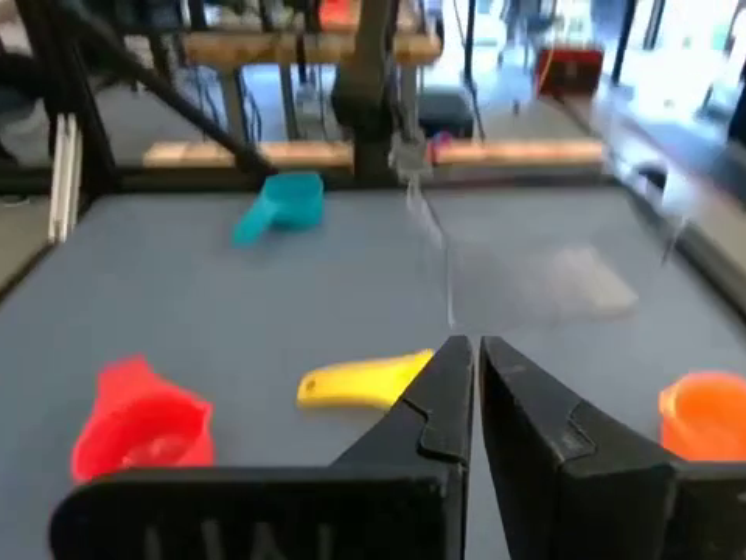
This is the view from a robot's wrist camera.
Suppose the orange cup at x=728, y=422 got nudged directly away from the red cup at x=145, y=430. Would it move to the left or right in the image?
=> right
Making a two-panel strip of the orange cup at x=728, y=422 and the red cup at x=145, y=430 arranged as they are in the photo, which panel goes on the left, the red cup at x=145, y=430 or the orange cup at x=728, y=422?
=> the red cup
